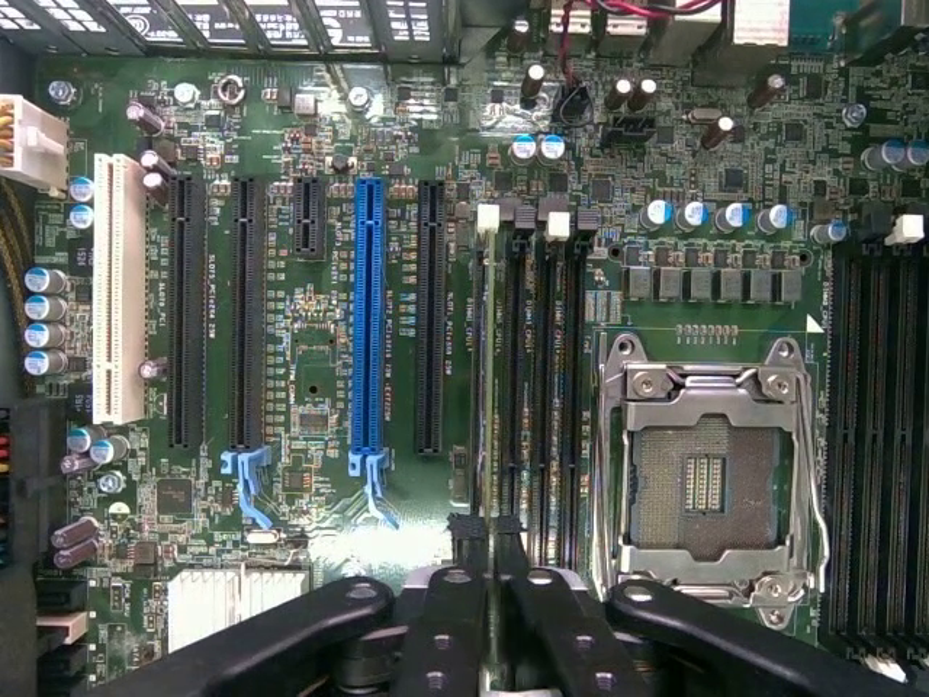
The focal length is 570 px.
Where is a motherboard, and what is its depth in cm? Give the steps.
Location: (379, 301)
Edges: (31, 372), (828, 334)
Size in pixels = √((828 − 31)² + (372 − 334)²) = 798 px
True size ≈ 27.3 cm
Depth = focal length × true size ÷ size in pixels = 570 × 27.3 ÷ 798 = 19.5 cm
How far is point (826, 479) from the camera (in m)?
0.201
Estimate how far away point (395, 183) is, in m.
0.197
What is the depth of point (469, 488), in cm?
19.9
